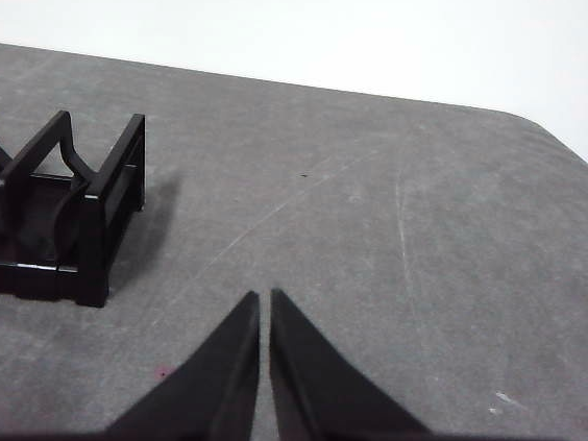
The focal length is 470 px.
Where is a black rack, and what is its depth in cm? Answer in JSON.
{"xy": [9, 228], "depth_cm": 26.0}
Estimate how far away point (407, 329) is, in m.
0.30
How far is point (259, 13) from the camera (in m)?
0.65
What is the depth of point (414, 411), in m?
0.25
